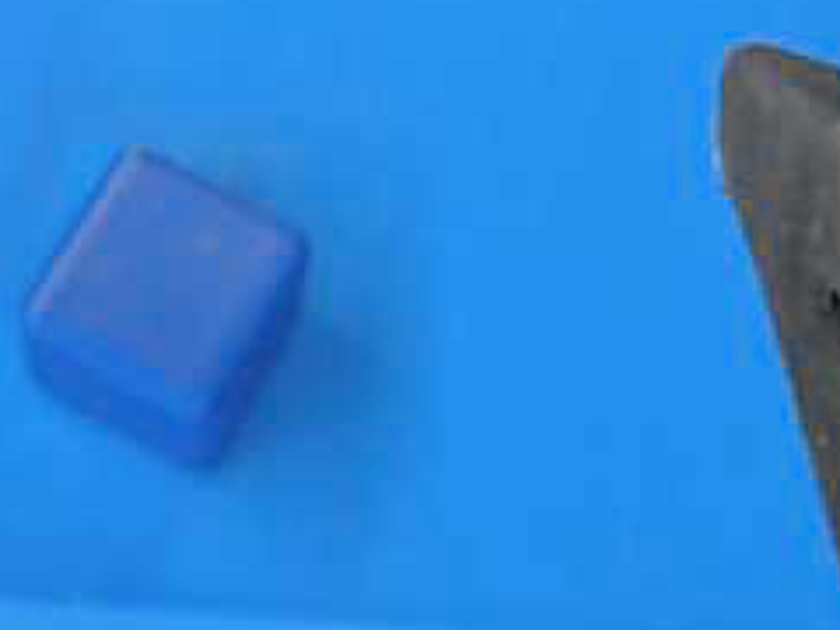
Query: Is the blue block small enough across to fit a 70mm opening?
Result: yes
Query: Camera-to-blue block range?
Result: 399mm
